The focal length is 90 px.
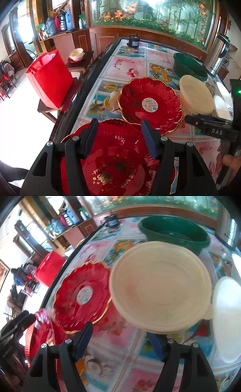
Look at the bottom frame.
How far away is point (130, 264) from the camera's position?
14.4 cm

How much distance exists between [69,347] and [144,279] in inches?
5.36

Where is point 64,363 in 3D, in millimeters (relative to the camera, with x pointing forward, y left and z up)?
(43, 38, -45)

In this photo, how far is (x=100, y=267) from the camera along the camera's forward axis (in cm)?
18.7

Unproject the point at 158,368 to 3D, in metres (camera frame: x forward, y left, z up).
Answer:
(0.097, -0.056, -0.100)

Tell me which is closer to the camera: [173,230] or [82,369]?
[82,369]

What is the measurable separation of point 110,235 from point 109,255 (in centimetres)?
14.2

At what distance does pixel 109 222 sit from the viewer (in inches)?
12.29

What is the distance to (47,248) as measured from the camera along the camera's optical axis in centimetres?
239.6

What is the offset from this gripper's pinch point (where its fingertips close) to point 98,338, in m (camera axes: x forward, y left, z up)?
(0.016, 0.037, -0.031)

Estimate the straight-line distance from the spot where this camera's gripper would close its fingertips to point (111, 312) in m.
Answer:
0.04

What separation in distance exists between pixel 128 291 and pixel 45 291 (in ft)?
8.10

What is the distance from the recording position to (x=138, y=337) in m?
0.13

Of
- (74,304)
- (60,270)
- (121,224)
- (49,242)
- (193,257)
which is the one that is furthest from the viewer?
(49,242)

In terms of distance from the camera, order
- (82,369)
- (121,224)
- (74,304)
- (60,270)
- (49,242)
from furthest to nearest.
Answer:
(49,242), (121,224), (60,270), (74,304), (82,369)

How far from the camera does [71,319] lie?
17.6 cm

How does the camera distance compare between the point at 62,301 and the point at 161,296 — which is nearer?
the point at 161,296

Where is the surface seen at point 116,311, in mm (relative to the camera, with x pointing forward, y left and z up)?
(158, 6, -23)

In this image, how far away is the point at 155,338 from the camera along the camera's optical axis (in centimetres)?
7.8

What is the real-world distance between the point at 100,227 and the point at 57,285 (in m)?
0.37

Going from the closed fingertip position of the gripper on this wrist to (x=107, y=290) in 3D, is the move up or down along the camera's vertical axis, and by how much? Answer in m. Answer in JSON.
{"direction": "up", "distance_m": 0.051}

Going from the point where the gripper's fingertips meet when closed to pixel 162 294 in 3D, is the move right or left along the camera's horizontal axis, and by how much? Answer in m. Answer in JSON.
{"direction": "right", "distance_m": 0.062}

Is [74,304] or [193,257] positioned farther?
[74,304]

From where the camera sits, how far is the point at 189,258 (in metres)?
0.11

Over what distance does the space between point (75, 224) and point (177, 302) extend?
1.49 metres

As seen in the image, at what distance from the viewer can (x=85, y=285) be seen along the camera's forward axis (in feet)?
0.68

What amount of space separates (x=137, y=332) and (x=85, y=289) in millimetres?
148
